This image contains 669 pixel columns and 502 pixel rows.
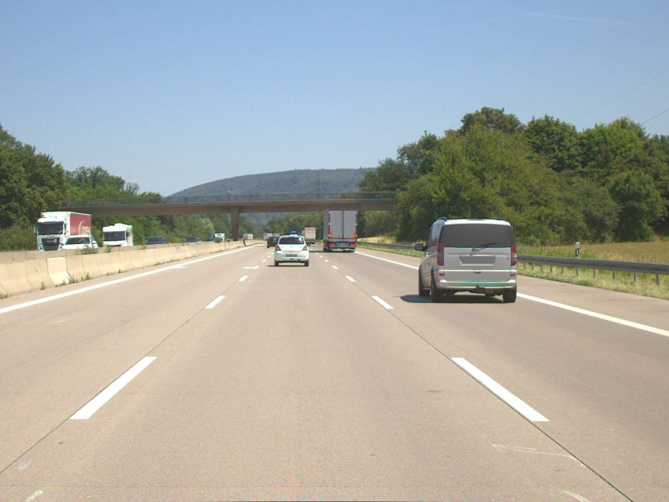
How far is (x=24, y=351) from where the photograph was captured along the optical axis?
18.5 meters

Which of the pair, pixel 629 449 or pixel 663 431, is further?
pixel 663 431

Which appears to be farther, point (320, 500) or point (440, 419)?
point (440, 419)

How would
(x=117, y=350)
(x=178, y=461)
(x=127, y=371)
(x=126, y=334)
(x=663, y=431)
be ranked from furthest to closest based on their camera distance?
(x=126, y=334) → (x=117, y=350) → (x=127, y=371) → (x=663, y=431) → (x=178, y=461)

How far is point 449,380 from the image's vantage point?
1521 cm

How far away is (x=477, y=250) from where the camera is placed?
3063cm

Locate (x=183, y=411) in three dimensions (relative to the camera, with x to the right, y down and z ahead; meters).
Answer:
(-1.32, 1.39, 12.52)

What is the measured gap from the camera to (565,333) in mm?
22467

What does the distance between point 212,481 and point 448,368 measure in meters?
7.93

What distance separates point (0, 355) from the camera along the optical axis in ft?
58.8

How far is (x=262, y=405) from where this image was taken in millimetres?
12870

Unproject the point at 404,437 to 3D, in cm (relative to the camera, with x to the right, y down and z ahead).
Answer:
(53, 140, 1087)

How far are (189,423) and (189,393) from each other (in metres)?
2.20

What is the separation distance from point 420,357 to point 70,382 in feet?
16.4

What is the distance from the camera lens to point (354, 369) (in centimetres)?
1630

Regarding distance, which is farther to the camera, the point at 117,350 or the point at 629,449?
the point at 117,350

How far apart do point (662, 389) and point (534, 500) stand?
248 inches

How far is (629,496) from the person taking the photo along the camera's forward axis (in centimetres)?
840

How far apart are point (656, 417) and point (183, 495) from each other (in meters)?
5.25

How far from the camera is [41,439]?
10.7 meters

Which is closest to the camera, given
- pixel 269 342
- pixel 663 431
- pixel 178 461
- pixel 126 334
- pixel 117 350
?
pixel 178 461

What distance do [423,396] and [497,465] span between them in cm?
413

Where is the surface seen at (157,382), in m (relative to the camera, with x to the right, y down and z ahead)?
(-1.84, 1.35, 14.81)
